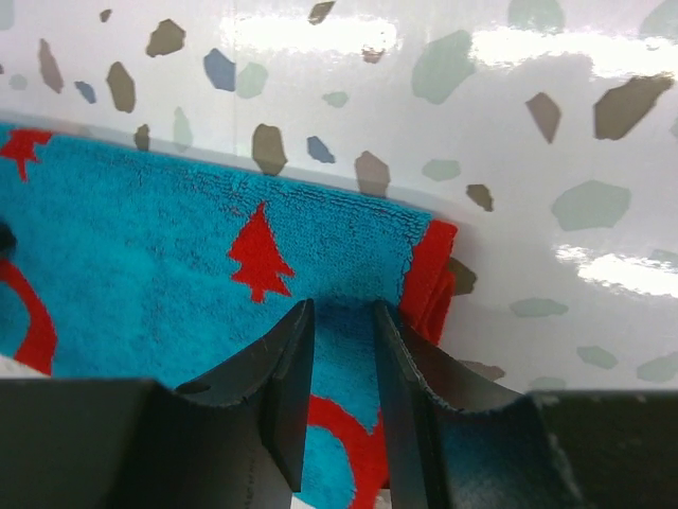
1. Which of the spot at (431, 17) and the spot at (315, 172) is at the front, depth-wise?
the spot at (431, 17)
2. So how far away from us is the spot at (366, 151) in this picture? A rough figure will do.
14 cm
3. Does the spot at (616, 475) sit beyond the 5 cm mark from the camera?
no
